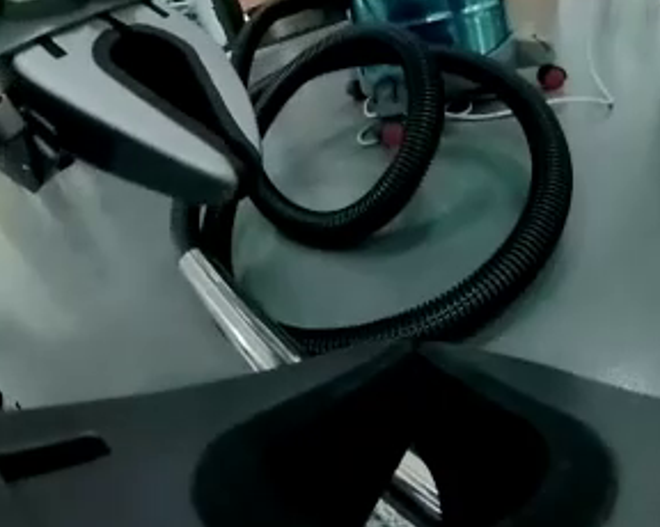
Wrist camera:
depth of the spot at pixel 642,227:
25.8 cm.
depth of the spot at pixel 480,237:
34.9 cm.
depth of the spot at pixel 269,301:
41.3 cm.
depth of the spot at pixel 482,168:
42.4 cm.
